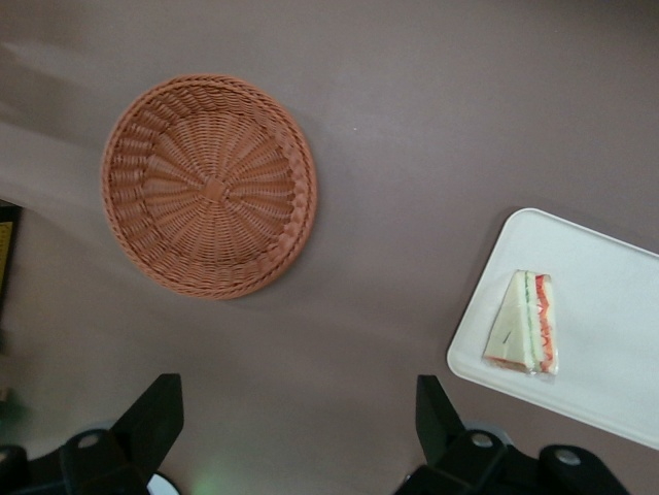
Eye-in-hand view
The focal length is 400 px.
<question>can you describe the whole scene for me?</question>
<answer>a round woven basket sits empty on a plain greyish-brown surface, and off to the right there's a white tray holding a wedge-shaped sandwich. two black gripper parts poke in along the bottom, and a bit of something black and yellow shows at the left edge.</answer>
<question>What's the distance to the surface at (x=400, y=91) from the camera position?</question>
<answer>53.9 centimetres.</answer>
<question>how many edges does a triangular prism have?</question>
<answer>a triangular prism has nine edges.</answer>
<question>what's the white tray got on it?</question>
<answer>a wrapped sandwich wedge</answer>
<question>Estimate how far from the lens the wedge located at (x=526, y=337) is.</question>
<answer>49.7 centimetres.</answer>
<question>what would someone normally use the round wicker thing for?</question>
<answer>holding bread, fruit or snacks</answer>
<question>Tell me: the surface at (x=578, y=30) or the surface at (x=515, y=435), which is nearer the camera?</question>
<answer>The surface at (x=578, y=30).</answer>
